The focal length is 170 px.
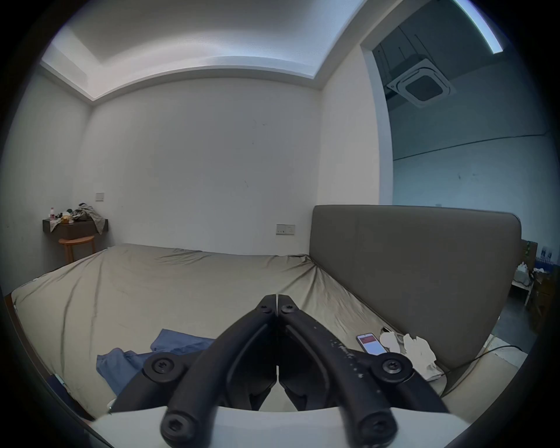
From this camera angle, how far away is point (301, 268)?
124.8cm

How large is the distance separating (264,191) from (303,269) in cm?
77.1

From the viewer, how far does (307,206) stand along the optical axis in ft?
5.215

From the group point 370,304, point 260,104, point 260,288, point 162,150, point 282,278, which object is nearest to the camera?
point 370,304

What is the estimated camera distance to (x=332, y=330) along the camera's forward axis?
0.545 metres

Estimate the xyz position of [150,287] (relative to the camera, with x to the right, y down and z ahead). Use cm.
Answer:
(-69.8, 33.8, 67.4)

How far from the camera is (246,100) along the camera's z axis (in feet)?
4.488

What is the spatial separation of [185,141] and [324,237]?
61.27 inches

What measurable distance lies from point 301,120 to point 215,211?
1.264m

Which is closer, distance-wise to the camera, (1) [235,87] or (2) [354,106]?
(2) [354,106]

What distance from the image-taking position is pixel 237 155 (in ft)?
4.669

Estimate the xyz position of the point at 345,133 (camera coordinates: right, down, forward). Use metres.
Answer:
(0.499, -0.695, 1.078)

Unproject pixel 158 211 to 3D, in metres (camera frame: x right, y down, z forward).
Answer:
(-1.180, -0.126, 1.330)

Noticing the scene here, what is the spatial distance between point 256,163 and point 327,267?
1096mm

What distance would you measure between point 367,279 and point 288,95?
1.849 meters

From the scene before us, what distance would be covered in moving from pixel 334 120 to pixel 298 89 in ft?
2.211

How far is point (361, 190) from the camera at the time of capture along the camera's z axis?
0.922 meters

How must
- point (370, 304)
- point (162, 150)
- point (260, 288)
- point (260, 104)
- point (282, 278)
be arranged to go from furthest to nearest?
1. point (260, 104)
2. point (162, 150)
3. point (282, 278)
4. point (260, 288)
5. point (370, 304)

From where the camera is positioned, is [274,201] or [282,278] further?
[274,201]

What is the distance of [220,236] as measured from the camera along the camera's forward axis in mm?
1470

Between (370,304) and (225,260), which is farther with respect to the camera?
(225,260)

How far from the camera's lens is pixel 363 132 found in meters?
0.865

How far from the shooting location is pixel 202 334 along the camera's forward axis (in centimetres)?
45.8
